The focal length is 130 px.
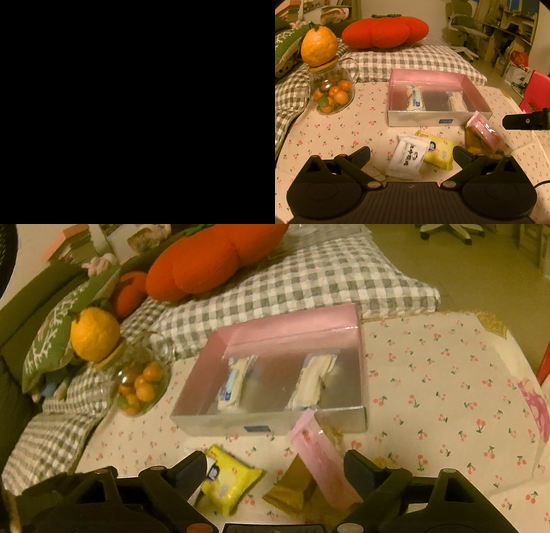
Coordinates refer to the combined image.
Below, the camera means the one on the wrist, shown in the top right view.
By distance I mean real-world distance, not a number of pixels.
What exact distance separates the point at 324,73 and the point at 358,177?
28.1 centimetres

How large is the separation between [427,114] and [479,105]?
177mm

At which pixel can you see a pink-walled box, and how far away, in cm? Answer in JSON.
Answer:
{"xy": [434, 76], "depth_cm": 40.6}

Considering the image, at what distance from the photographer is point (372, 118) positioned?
291 millimetres

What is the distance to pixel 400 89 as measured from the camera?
37.4 cm

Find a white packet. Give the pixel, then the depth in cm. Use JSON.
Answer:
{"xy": [408, 158], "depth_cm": 20.5}

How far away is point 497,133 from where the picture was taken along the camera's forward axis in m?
0.228

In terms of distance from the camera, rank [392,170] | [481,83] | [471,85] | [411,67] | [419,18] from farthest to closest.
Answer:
[419,18]
[481,83]
[411,67]
[471,85]
[392,170]

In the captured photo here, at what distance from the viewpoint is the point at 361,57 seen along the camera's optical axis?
373 millimetres

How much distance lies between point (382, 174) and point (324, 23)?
981 millimetres

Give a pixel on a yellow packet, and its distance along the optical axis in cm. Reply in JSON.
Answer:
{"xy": [438, 150], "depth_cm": 22.2}

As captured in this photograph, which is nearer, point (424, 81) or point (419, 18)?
point (424, 81)

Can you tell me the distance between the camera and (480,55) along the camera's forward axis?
1.932 meters

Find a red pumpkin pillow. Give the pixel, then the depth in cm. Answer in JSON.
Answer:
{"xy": [385, 33], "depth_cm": 33.9}

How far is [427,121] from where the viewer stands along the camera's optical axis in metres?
0.272

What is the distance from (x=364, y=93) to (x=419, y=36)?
296mm

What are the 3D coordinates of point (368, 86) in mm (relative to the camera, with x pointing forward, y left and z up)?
(372, 133, 92)

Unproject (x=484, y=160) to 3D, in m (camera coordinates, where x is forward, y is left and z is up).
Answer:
(0.080, -0.055, -0.032)

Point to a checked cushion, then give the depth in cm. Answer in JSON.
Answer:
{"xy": [412, 60], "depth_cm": 40.6}

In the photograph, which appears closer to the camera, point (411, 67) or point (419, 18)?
point (411, 67)

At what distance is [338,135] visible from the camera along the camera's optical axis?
9.74 inches

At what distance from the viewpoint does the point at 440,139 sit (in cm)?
23.8
